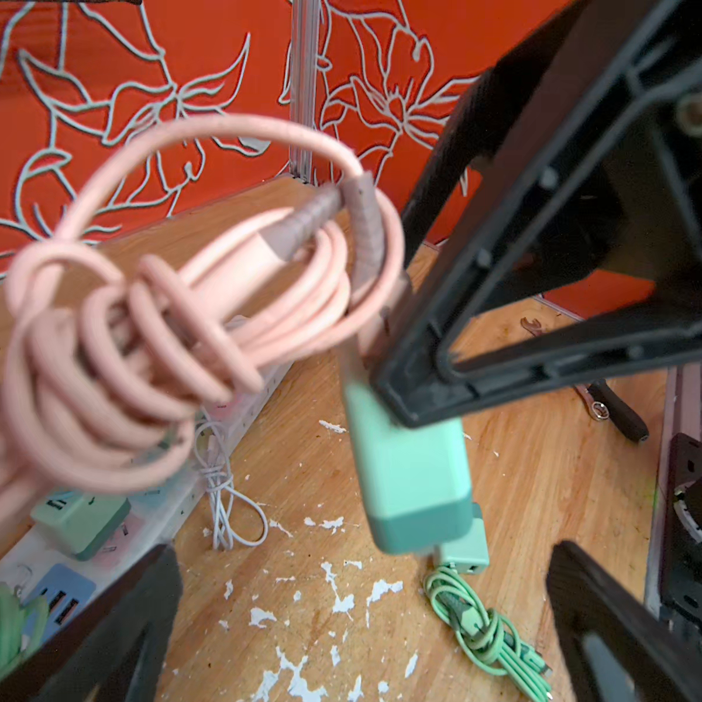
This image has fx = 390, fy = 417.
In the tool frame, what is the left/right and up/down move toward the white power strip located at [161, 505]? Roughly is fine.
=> 15 centimetres to the left; 15 centimetres down
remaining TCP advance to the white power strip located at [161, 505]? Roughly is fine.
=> 15 centimetres
